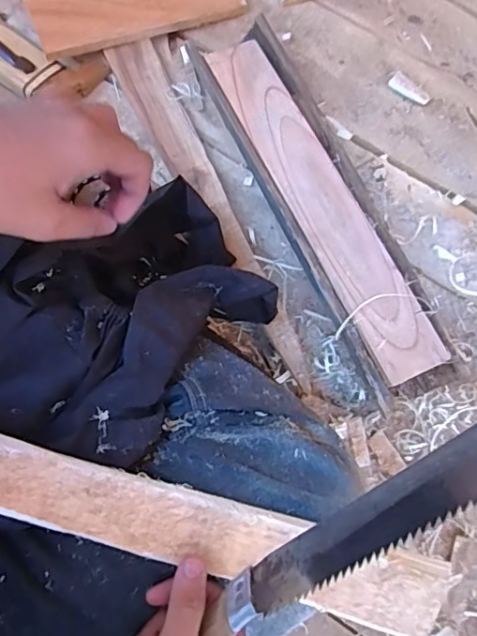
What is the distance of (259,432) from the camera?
1.166 feet

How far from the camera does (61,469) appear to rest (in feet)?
1.051

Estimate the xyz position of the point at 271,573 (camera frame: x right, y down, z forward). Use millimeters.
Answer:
(16, 137, 287)

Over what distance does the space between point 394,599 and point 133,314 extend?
0.247m

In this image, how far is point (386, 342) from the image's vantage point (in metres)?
0.497

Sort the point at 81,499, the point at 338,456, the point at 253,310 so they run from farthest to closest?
the point at 253,310 > the point at 338,456 > the point at 81,499

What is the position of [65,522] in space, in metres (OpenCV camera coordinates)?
(-0.108, 0.127, 0.316)

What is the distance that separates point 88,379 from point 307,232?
0.875 feet

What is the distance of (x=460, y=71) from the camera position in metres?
0.631

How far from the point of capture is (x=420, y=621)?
0.324m

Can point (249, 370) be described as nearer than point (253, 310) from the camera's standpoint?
Yes

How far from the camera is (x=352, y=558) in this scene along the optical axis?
9.69 inches

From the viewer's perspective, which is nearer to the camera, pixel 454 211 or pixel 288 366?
pixel 288 366

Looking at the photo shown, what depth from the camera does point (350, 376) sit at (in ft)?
1.809

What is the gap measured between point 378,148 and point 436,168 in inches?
2.62

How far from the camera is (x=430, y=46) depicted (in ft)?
2.079

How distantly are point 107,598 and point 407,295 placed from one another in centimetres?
35.7

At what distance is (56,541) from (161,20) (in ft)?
1.783

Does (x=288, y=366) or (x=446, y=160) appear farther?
(x=446, y=160)

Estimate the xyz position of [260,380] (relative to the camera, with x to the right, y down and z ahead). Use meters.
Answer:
(0.015, 0.047, 0.404)

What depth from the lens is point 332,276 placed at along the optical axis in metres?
0.510

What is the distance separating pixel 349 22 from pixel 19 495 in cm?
61.6

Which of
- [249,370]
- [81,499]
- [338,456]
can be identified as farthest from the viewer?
[249,370]
